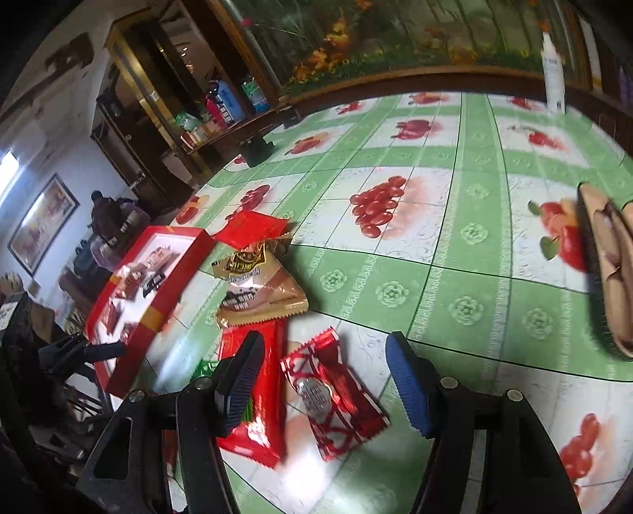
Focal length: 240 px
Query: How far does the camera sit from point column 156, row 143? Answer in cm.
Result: approximately 287.3 centimetres
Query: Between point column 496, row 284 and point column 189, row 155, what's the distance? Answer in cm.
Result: approximately 250.4 centimetres
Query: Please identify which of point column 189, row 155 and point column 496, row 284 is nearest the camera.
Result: point column 496, row 284
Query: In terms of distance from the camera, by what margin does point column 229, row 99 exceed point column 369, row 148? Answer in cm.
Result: approximately 100.3 centimetres
